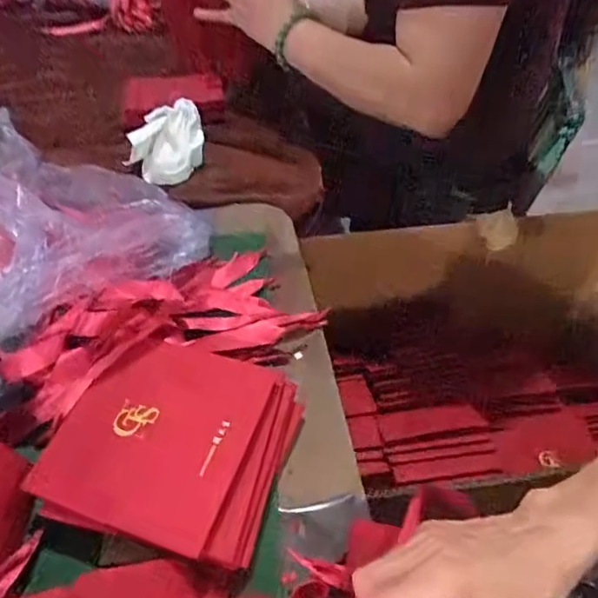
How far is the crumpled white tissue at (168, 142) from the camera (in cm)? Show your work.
Opposite edges: (178, 99), (178, 184)
Real size: about 10.8 cm
Size in pixels = 184 - 99 = 85 px
Focal length: about 530 px
Depth = focal length * real size / size in pixels = 530 * 10.8 / 85 = 67.3 cm
